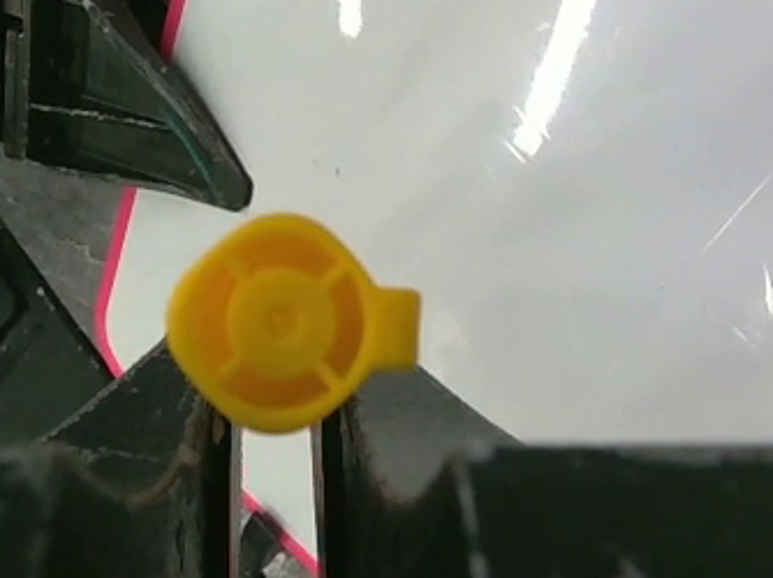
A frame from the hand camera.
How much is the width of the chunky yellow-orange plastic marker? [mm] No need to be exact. 19
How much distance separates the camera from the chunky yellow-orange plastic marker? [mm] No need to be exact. 85
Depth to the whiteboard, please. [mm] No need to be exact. 215
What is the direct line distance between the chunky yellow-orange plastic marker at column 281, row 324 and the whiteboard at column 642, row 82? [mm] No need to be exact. 160
